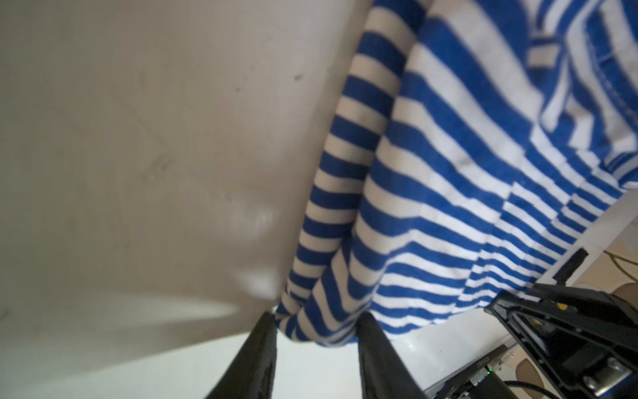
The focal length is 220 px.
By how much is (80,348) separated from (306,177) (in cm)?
8.4

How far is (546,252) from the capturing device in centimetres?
17.5

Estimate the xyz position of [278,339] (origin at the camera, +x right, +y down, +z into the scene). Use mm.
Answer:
(-19, 62, 106)

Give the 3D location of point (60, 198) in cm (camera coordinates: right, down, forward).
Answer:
(-5.5, 0.0, 4.8)

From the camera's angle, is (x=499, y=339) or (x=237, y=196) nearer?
(x=237, y=196)

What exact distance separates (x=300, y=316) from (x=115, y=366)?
6.4 centimetres

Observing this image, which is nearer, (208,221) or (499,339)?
(208,221)

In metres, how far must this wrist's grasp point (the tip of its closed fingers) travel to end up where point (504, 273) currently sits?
0.16

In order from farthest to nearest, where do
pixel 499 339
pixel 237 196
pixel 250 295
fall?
pixel 499 339, pixel 250 295, pixel 237 196

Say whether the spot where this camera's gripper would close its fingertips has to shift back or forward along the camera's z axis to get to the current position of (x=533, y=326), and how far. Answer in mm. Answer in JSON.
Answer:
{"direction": "forward", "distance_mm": 90}

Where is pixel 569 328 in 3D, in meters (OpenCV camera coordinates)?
(0.193, 0.092, 0.170)

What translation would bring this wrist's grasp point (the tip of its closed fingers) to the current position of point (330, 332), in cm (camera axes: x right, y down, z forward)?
(0.5, -0.4, -1.1)

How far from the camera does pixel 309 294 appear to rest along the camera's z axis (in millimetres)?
87

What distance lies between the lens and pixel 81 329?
0.211 ft

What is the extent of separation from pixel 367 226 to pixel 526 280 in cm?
20.5

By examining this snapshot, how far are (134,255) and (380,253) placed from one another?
0.231 feet

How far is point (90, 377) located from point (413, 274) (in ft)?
0.41

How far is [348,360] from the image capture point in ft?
0.50

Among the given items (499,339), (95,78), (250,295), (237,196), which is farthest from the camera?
(499,339)

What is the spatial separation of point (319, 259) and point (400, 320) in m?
0.07

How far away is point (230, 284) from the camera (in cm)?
8.0

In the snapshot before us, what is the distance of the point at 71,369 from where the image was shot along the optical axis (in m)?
0.07

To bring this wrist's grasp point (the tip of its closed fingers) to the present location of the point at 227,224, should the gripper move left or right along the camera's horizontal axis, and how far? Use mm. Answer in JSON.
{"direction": "left", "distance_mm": 27}

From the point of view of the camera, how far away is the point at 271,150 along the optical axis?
0.06 metres

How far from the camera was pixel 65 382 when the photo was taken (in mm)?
70

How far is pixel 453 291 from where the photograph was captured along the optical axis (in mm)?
122

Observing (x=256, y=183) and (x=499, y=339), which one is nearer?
(x=256, y=183)
